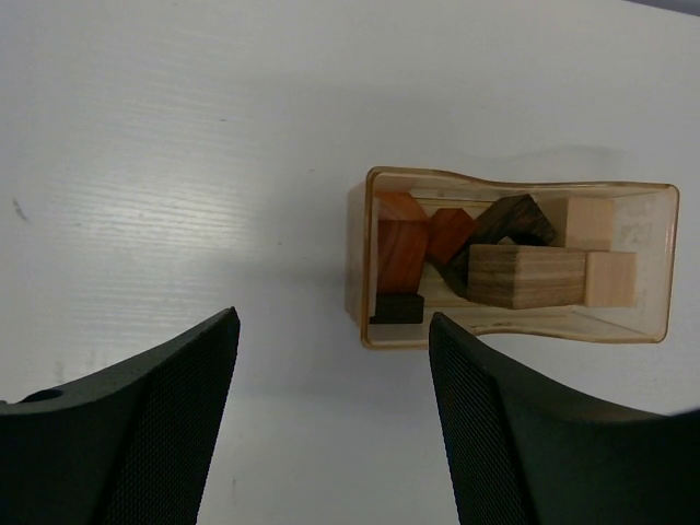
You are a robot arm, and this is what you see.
For alignment with the pale orange translucent tray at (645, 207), what lateral step should the arm take? [cm] Roughly is fine.
Right: 20 cm

For alignment with the smaller reddish-brown block at (453, 226), what lateral step should the arm take? [cm] Roughly is fine.
Right: 6 cm

How far is it, along the gripper's heading, from the fingertips to the pale orange translucent tray? [cm] Roughly is fine.
13 cm

